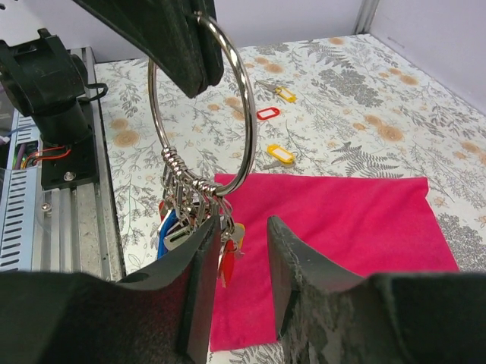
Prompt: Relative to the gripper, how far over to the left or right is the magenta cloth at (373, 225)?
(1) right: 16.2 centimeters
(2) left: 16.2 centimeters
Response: (1)

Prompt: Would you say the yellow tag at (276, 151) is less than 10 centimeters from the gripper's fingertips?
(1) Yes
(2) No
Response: (2)

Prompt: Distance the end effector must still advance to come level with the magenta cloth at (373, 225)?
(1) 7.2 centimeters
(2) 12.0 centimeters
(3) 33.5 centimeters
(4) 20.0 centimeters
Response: (2)

